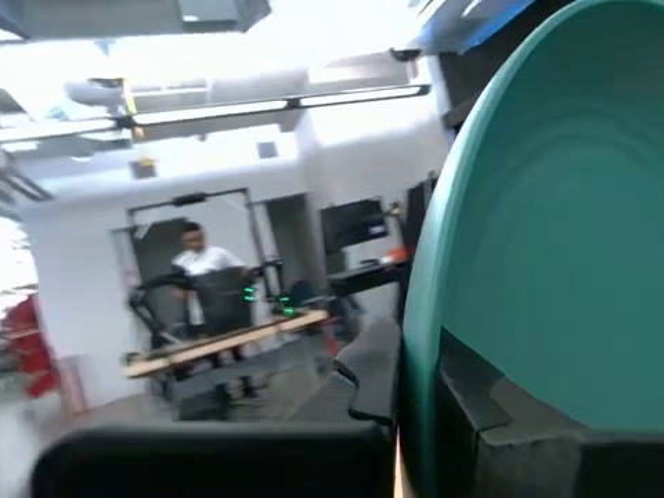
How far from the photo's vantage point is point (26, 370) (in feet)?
15.493

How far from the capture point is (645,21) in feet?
0.475

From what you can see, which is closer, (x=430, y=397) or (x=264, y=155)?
(x=430, y=397)

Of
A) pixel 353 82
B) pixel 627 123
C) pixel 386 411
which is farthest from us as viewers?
pixel 353 82

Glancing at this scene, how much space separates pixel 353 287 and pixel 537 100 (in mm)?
3205

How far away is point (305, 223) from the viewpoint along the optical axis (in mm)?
4766

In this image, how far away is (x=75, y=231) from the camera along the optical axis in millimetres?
4794

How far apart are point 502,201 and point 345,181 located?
459.4 cm

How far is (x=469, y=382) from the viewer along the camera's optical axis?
0.222 ft

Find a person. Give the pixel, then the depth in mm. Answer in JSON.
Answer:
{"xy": [201, 263], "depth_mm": 3174}

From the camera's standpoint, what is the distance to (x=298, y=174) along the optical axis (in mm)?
4905

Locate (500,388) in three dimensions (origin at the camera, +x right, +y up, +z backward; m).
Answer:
(0.025, -0.021, -0.066)

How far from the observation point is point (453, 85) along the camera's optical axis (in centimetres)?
428.0

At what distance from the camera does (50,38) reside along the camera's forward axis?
2.344 m

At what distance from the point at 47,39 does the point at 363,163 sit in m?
2.912

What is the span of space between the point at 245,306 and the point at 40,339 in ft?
10.010

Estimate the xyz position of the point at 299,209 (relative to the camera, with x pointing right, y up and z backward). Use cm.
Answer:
(-33.4, 41.5, -477.0)

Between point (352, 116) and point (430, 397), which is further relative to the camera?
point (352, 116)
